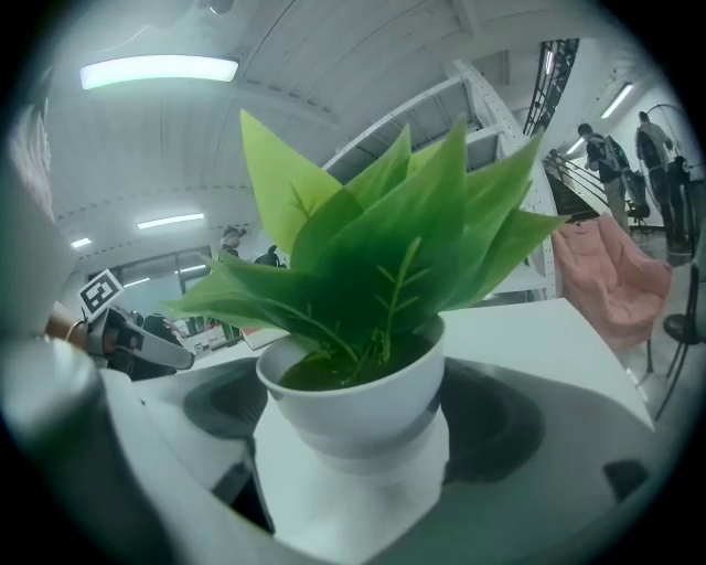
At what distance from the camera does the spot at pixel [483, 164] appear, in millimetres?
920mm or so.
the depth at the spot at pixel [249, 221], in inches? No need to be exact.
The spot at pixel [249, 221] sits about 146in away.
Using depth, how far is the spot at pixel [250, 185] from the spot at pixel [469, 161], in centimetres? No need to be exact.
Roughly 326cm in a straight line.
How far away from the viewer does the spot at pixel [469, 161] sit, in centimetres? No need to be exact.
Estimated at 86cm.
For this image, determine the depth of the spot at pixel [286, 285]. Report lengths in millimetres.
The depth is 65mm.
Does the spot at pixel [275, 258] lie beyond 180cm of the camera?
No.
